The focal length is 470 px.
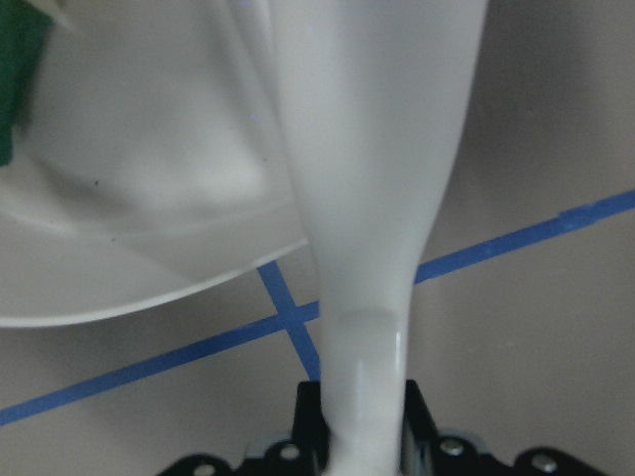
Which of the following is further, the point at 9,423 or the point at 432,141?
the point at 9,423

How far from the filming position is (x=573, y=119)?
20.1 cm

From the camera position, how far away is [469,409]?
0.874 ft

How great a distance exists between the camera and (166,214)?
0.212m

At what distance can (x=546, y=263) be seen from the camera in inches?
9.04

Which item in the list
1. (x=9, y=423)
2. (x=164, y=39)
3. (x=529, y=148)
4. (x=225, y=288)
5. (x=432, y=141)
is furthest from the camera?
(x=9, y=423)

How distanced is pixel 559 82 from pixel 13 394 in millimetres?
306

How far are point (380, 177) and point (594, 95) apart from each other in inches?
5.83

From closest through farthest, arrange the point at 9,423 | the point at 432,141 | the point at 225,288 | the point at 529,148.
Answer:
the point at 432,141
the point at 529,148
the point at 225,288
the point at 9,423

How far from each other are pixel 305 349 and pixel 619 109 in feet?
0.600

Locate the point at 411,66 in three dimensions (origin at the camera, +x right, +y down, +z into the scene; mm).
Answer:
(19, -35, 97)

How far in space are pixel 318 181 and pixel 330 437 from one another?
69 millimetres

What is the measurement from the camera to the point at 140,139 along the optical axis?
0.198 metres

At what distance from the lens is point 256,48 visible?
0.607 ft

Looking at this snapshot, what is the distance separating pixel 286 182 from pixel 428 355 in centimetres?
12.1

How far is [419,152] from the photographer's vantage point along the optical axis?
103 mm

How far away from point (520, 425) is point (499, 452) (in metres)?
0.023

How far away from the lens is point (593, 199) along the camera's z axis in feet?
0.711

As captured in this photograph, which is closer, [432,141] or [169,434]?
[432,141]

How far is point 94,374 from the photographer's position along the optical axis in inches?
9.80

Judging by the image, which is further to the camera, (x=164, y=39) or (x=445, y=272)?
(x=445, y=272)

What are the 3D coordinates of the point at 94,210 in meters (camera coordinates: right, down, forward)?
(-0.098, -0.012, 0.211)

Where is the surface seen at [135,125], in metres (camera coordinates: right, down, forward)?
(-0.075, -0.046, 0.196)
